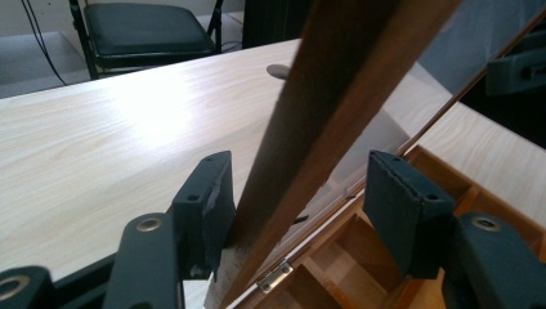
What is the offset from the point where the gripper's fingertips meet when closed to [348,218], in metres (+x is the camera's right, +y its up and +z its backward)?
(0.049, -0.043, -0.103)

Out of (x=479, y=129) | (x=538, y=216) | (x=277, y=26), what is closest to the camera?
(x=538, y=216)

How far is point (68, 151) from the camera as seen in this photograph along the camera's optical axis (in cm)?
26.6

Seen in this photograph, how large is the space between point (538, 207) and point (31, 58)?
1.761 m

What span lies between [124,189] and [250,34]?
1305 millimetres

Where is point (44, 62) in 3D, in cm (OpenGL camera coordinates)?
(-104.3, 42.1, -126.9)

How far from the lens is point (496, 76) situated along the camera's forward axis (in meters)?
0.178

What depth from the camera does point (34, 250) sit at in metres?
0.200

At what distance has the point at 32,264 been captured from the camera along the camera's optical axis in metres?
0.194

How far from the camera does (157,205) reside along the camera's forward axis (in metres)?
0.244

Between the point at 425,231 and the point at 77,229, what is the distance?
24.4 cm

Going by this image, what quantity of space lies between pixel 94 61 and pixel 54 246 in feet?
2.686

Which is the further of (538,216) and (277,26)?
(277,26)

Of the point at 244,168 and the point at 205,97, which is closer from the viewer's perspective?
the point at 244,168

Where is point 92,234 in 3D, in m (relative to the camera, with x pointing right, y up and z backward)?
(-0.140, -0.063, -0.215)

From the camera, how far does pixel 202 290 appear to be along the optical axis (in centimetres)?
20.3

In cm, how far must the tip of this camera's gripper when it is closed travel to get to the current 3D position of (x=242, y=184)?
17.2

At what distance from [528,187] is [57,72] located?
5.189 feet

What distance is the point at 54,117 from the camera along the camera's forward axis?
0.293 metres

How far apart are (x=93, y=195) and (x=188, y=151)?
9.5 centimetres

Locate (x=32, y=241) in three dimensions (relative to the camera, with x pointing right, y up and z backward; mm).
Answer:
(-177, -65, -204)

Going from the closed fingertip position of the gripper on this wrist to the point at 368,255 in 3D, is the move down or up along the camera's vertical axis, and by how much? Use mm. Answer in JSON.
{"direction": "down", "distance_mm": 78}

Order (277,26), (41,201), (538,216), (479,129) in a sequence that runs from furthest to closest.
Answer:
(277,26)
(479,129)
(538,216)
(41,201)

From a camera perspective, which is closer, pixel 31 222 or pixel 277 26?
pixel 31 222

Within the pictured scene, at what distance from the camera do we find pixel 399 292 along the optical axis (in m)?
0.190

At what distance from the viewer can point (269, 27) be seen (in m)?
1.269

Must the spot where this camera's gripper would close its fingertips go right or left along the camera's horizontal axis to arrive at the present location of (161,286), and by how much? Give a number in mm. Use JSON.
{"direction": "left", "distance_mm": 30}
